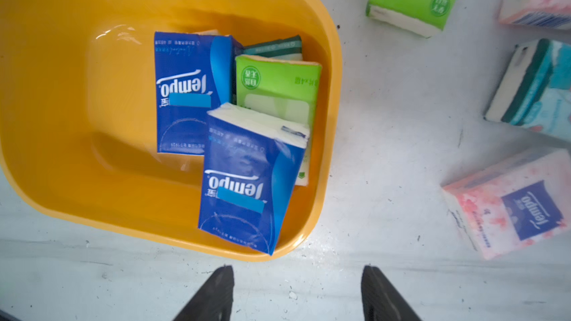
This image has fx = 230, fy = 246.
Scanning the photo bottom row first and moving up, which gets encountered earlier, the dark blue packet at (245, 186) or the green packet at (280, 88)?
the dark blue packet
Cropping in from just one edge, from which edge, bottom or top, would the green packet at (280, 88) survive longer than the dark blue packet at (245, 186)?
bottom
